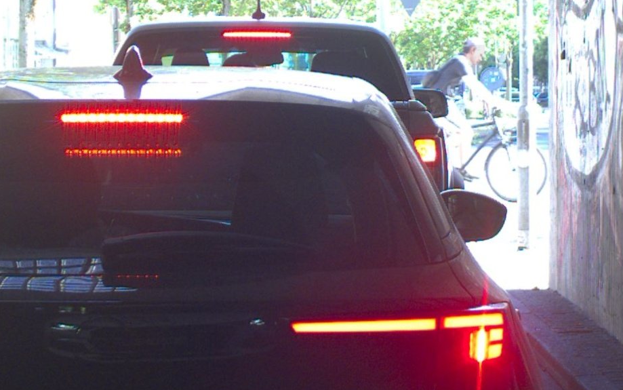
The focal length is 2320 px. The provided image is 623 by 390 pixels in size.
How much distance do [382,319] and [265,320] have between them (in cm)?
25

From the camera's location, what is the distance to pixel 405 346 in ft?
14.3

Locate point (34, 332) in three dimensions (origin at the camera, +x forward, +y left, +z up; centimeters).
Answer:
(431, 51, -25)

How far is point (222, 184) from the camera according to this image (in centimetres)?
472

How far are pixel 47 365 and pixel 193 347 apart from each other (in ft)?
0.89

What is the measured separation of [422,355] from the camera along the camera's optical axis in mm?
4448

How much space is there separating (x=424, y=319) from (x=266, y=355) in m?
0.31

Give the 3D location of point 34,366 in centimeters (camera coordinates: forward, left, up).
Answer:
(428, 51, -31)

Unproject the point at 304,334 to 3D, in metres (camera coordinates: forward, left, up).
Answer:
(4.42, 0.01, -0.26)

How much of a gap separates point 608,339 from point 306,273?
8.76m

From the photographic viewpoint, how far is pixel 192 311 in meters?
4.39

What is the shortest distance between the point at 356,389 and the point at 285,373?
134 millimetres

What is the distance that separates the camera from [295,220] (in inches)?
181

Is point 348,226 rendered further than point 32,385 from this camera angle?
Yes

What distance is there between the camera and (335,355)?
441 centimetres

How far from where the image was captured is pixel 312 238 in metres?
4.52

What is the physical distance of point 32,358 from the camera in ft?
14.1

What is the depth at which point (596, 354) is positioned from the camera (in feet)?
40.5

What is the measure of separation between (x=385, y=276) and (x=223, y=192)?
44 cm

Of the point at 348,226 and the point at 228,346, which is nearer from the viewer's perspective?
the point at 228,346
